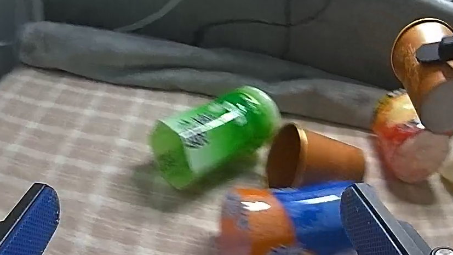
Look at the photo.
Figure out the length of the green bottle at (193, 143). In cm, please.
12.2 centimetres
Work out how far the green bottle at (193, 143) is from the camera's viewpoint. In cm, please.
25.8 centimetres
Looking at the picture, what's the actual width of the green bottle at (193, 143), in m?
0.052 metres
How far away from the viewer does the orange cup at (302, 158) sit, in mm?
259 millimetres
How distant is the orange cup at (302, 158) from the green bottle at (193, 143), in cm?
8.9 centimetres
